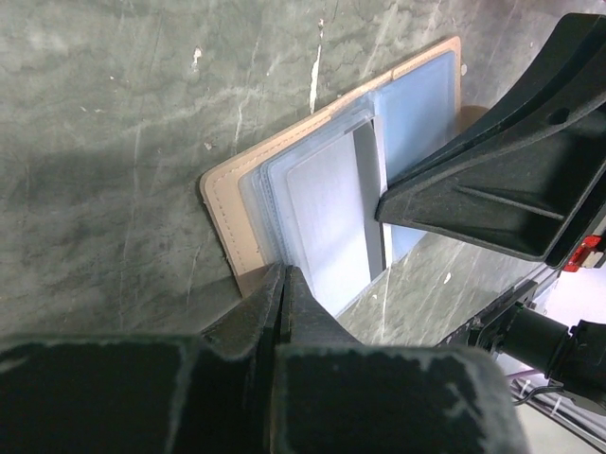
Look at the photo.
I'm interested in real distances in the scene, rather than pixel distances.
| direct distance the spot at pixel (x=315, y=175)–the spot at pixel (x=451, y=261) | 192 millimetres |
| the spot at pixel (x=330, y=78) / the spot at pixel (x=115, y=60) distance | 79 millimetres |
| the spot at pixel (x=115, y=60) depth | 93 millimetres |
| estimated depth of the spot at pixel (x=330, y=78) | 144 millimetres |
